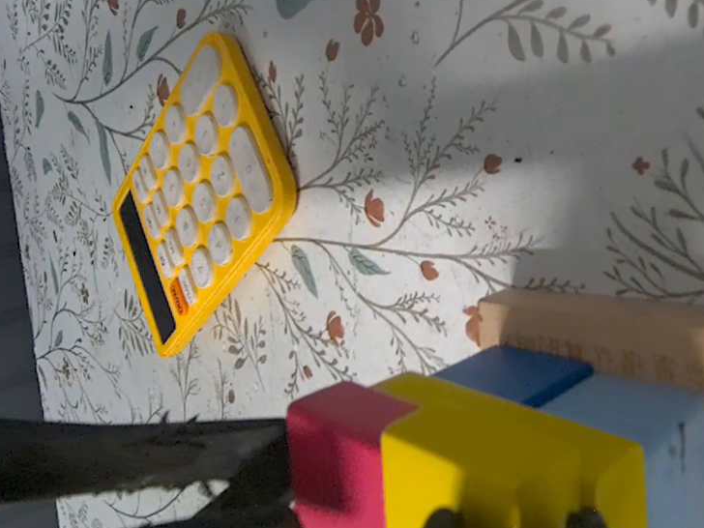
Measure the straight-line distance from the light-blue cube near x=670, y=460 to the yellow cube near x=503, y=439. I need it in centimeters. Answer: ~3.5 cm
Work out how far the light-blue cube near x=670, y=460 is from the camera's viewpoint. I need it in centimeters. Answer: ~11.2 cm
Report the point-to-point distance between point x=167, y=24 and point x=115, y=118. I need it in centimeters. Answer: ~9.0 cm
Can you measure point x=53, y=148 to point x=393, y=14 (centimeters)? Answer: ~38.3 cm
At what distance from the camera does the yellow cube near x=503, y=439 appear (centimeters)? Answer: ~10.5 cm
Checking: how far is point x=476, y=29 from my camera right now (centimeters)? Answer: ~17.5 cm
